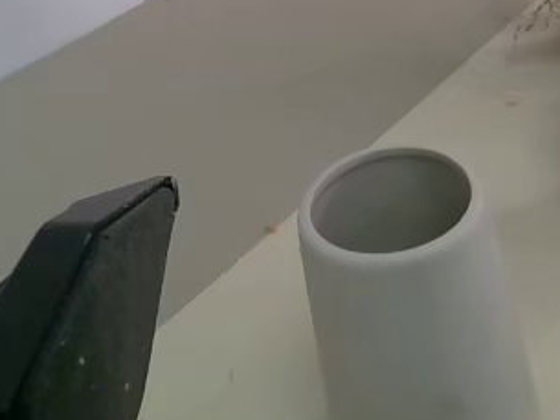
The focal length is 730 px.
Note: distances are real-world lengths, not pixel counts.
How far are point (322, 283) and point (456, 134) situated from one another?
28.3 centimetres

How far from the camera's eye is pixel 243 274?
0.41 m

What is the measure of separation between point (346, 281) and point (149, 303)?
0.12 meters

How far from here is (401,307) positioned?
0.20 m

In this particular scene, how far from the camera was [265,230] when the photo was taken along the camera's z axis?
43.9cm

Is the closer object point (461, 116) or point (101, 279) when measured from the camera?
point (101, 279)

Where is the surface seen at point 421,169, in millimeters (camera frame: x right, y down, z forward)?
(45, -13, 229)

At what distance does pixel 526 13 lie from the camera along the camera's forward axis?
22.27 inches

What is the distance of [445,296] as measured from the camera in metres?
0.20

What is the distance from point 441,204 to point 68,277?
0.17 meters

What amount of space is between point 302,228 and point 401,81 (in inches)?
13.50

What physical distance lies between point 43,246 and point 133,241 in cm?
1.3

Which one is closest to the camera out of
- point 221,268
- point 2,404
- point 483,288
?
point 2,404

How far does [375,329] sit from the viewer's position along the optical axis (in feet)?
0.69

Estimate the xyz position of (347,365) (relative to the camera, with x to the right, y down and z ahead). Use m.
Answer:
(0.021, 0.048, 0.225)

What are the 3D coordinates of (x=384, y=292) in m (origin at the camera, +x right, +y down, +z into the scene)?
(0.029, 0.023, 0.201)

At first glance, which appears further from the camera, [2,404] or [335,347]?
[335,347]

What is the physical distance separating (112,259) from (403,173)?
16.3cm

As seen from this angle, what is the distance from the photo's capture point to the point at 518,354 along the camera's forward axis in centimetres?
24.4

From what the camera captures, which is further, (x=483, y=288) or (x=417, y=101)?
(x=417, y=101)

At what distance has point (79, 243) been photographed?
0.254 ft

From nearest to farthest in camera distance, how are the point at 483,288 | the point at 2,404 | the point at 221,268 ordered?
the point at 2,404
the point at 483,288
the point at 221,268

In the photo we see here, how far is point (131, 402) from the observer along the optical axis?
8.7 centimetres
